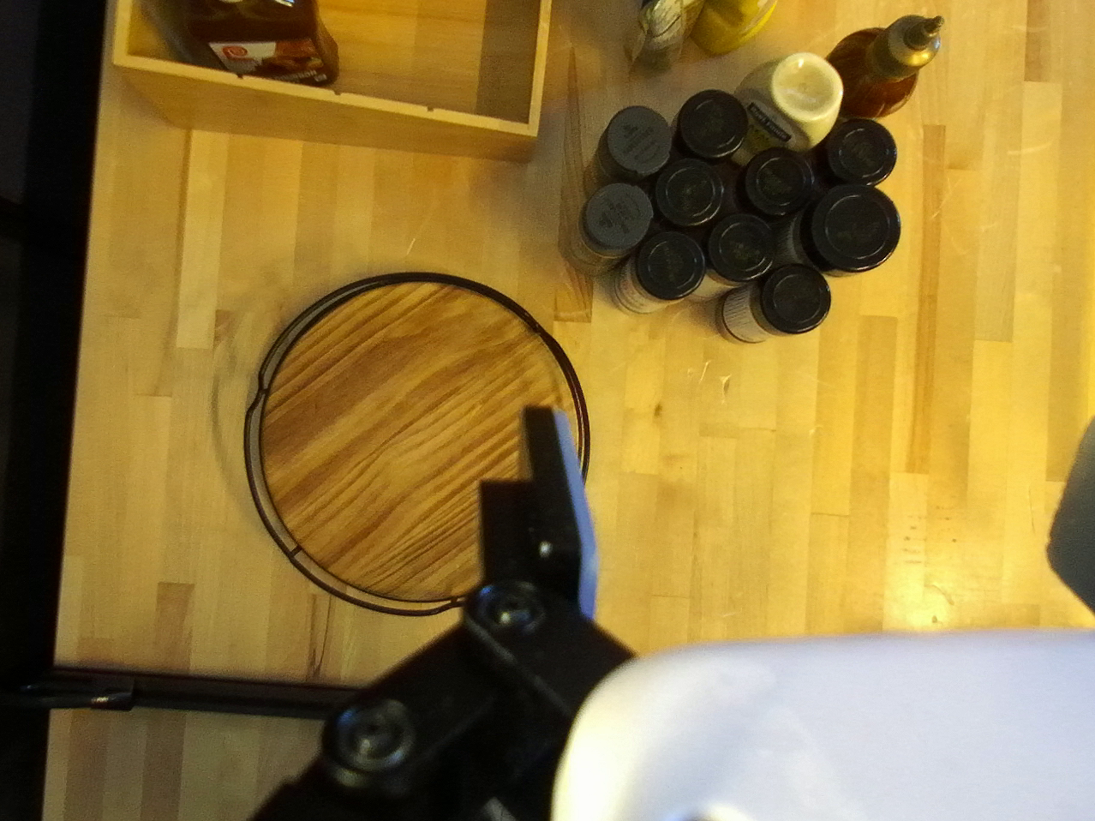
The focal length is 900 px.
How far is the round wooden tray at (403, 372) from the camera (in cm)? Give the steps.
Real span ≈ 24.5 cm
Edge pixels: (288, 556), (518, 306)
Apparent span = √((518 - 288)² + (556 - 306)²) = 340 px
Distance from the camera = focal length × real span / apparent span = 900 × 24.5 / 340 = 64.9 cm
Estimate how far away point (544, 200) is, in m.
0.68
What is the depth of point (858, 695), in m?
0.07
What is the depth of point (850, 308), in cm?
66.8
